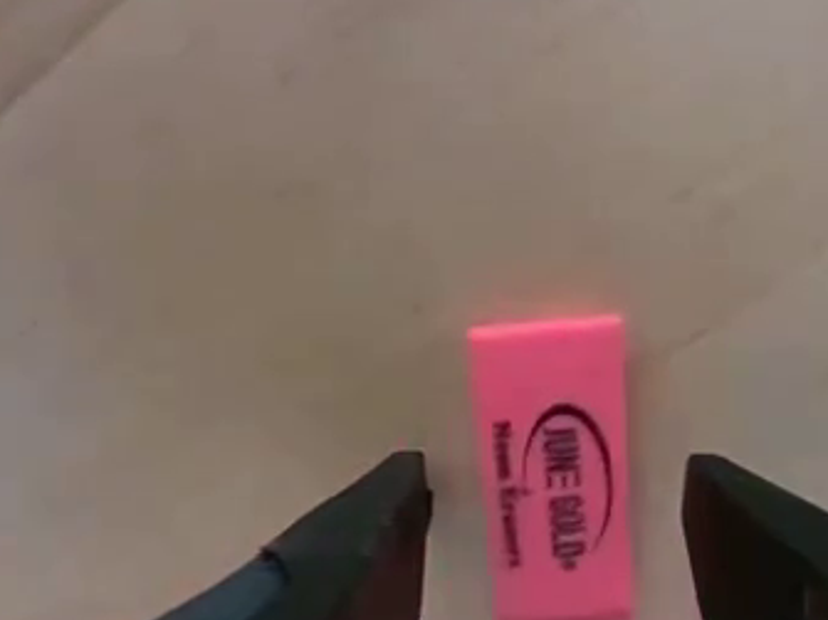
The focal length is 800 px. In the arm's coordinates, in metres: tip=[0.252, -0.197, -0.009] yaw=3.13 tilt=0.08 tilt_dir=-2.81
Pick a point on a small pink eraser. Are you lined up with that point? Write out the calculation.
Small pink eraser: pixel (554, 473)
Spot straight below the gripper: (571, 494)
Offset right in the image ≈ -0.002 m
Offset up in the image ≈ 0.003 m
Image right, in the arm's axes = (cos(yaw), sin(yaw)) = (cos(3.13), sin(3.13)) = (-1.000, 0.012)
Image up, in the arm's axes = (-sin(yaw), cos(yaw)) = (-0.012, -1.000)
Move = offset right × image right + offset up × image up = -0.002 × (-1.000, 0.012) + 0.003 × (-0.012, -1.000) = (0.002, -0.003) m
Target = tip + move = (0.252, -0.197) + (0.002, -0.003) = (0.254, -0.200) m
Length of the move = √(0.002² + (-0.003)²) = 0.004 m
Lined up (within 0.02 m)? 0.004 < 0.02, so yes
